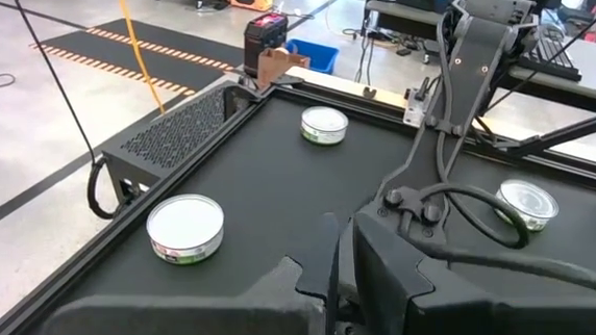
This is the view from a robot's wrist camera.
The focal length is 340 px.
point 552,65 camera distance (meters): 0.88
which nearer point 193,125 or point 3,229: point 193,125
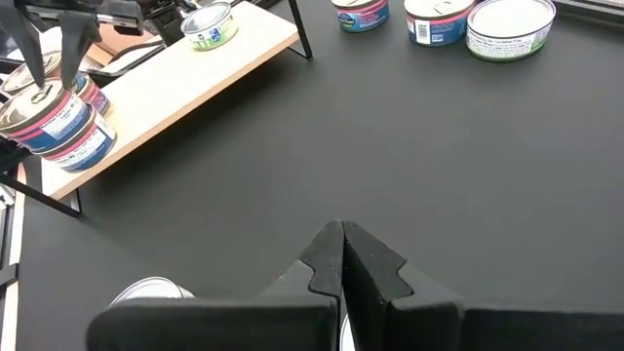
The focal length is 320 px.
point 111,291 camera distance (meters): 0.33
which nearer point 218,43 or point 540,216: point 540,216
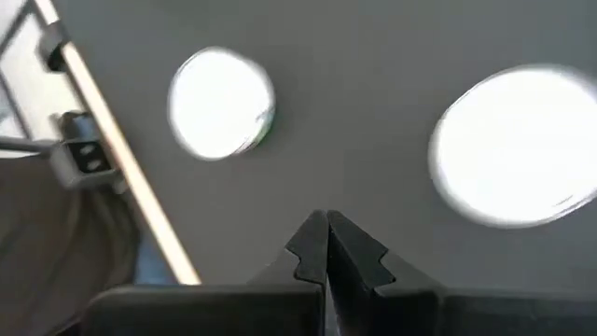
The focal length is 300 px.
point 91,178 camera distance (meters): 0.31
which nearer point 546,193 or point 343,158: point 546,193
